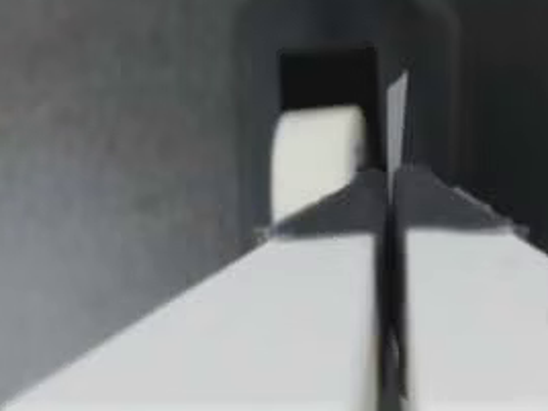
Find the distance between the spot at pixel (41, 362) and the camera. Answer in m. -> About 0.398 m
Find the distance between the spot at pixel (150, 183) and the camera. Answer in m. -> About 0.410 m
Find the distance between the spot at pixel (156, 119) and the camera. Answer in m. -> About 0.418 m
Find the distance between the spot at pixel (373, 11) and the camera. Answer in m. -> About 0.391 m
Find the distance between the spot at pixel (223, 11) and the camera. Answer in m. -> About 0.425 m
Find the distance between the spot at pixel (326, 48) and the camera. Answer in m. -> About 0.385 m
